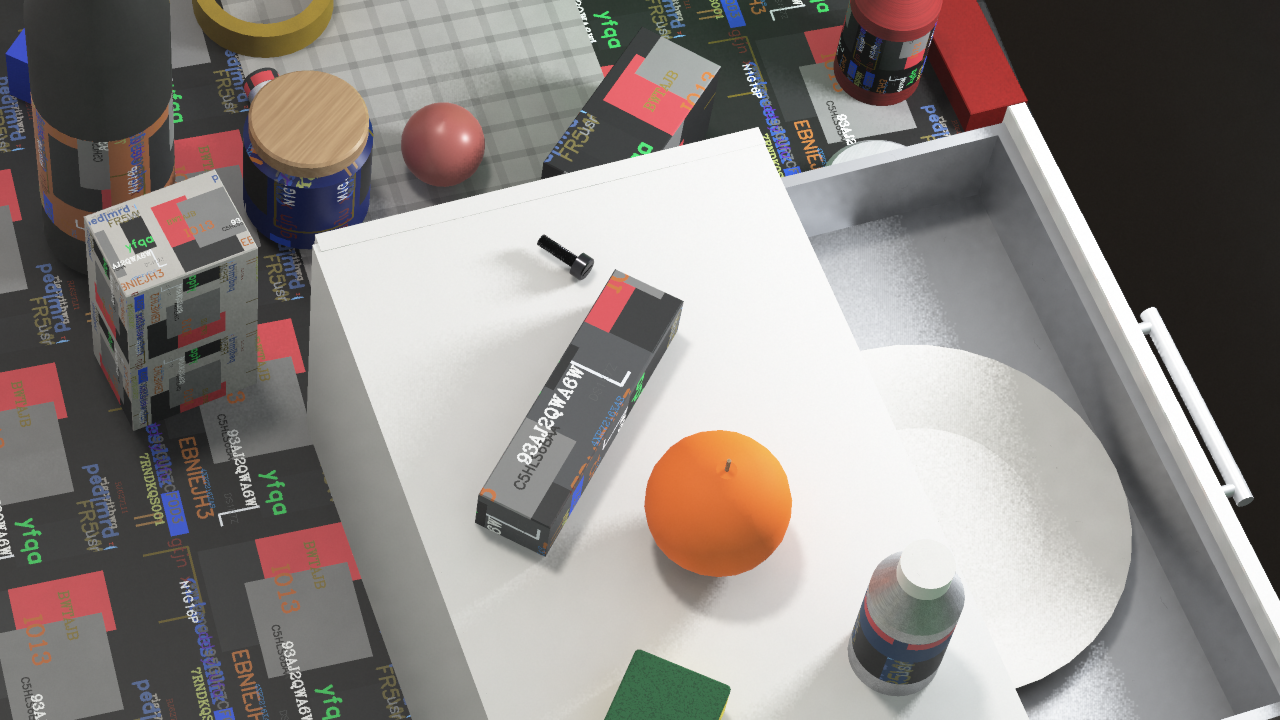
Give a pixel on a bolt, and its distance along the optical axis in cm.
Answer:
(566,256), 191.6 cm

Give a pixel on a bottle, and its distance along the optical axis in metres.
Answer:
(907, 619), 1.731 metres

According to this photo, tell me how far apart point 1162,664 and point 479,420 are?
43.7 cm

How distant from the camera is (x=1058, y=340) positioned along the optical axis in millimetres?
2035

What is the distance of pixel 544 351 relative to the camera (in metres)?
1.892

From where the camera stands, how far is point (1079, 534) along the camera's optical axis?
6.442ft

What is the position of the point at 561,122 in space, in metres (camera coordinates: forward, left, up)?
(2.238, 0.054, 0.164)

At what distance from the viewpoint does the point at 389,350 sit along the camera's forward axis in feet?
6.171

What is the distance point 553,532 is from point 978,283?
39.7cm

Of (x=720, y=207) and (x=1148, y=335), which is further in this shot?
(x=1148, y=335)

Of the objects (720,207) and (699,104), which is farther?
(699,104)

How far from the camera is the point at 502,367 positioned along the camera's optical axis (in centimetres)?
188.3

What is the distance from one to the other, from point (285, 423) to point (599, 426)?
1.095 ft

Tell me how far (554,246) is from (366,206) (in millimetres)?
283

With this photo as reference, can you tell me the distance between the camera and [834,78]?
2.284m

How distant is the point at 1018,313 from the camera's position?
205.7 cm

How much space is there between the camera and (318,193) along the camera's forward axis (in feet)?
6.891

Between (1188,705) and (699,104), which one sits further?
(699,104)

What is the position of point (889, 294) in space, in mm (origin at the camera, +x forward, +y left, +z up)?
(2054, -158, 42)
